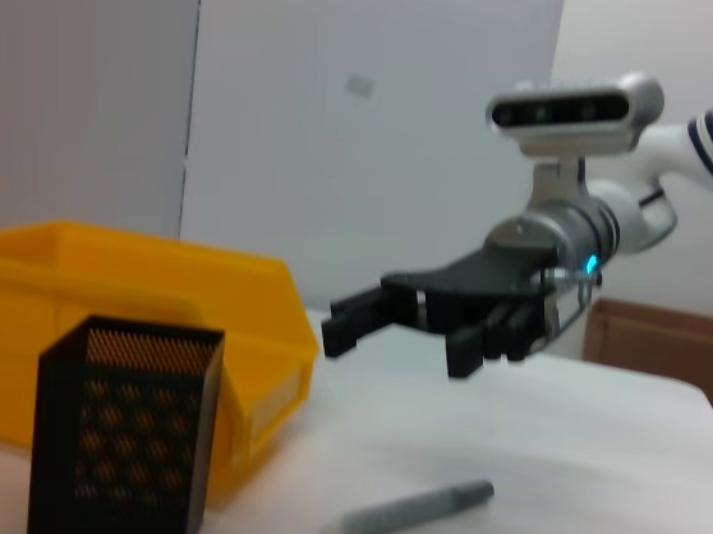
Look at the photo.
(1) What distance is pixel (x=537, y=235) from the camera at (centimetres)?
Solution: It's roughly 44.9 cm from the lens.
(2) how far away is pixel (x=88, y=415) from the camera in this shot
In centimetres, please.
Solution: The camera is 33.8 cm from pixel (x=88, y=415).
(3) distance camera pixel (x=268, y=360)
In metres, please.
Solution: I'd say 0.547 m.
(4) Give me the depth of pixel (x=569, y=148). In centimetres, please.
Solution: About 44.6 cm.
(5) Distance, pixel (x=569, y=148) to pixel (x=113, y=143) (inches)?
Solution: I'd say 19.3 in.
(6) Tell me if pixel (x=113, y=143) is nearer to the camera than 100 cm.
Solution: Yes.
